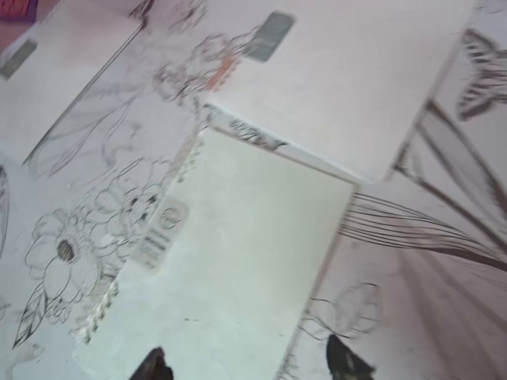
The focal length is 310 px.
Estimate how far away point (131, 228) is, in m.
0.28
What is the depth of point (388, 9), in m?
0.32
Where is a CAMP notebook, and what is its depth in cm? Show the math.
Location: (217, 278)
Endpoints: (122, 268), (290, 339)
Apparent size = sqrt((290 - 122)^2 + (339 - 268)^2) = 182 px
Real size ≈ 15.1 cm
Distance from the camera = focal length * real size / apparent size = 310 * 15.1 / 182 = 25.7 cm
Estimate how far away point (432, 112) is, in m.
0.26
